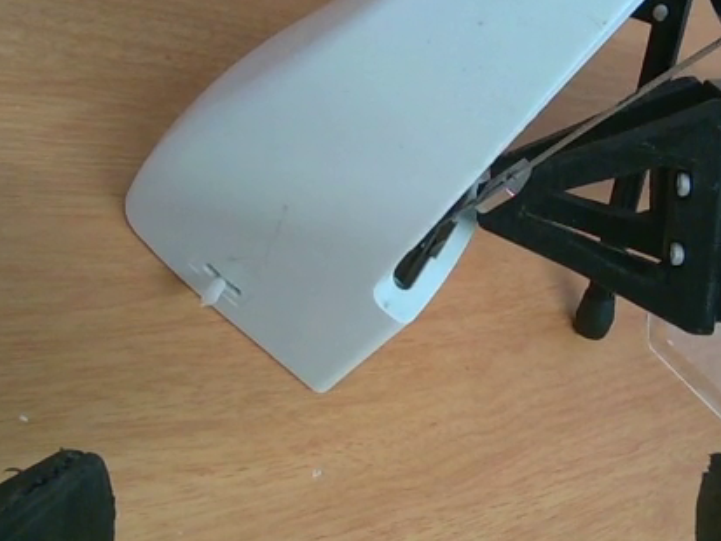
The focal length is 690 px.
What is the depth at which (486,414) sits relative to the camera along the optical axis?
302mm

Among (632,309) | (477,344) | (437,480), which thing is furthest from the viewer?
(632,309)

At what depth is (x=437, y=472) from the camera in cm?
28.0

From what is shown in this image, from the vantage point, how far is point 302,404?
0.859ft

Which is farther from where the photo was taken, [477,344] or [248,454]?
[477,344]

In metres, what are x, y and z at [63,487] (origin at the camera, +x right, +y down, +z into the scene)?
(-0.036, 0.026, 0.086)

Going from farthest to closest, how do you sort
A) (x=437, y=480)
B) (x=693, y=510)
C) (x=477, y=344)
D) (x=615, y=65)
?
(x=615, y=65)
(x=693, y=510)
(x=477, y=344)
(x=437, y=480)

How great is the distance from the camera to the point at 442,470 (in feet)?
0.92

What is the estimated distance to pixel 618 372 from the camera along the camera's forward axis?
35.4 cm

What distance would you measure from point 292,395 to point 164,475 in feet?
0.18

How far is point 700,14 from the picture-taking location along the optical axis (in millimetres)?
555

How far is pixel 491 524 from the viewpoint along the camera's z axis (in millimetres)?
284

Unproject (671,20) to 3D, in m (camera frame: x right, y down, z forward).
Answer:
(0.124, -0.100, 0.261)

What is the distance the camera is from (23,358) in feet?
0.72

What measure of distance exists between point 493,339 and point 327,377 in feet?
0.33

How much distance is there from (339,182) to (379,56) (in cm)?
4.0

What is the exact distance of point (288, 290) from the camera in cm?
22.5

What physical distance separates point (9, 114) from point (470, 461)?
0.729ft

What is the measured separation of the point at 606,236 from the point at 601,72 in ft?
0.81

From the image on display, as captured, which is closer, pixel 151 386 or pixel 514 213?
pixel 514 213

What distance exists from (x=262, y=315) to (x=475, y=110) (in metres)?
0.12

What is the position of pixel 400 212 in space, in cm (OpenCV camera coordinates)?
(1.1, -1.6, 18.4)

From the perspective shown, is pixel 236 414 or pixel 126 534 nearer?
pixel 126 534
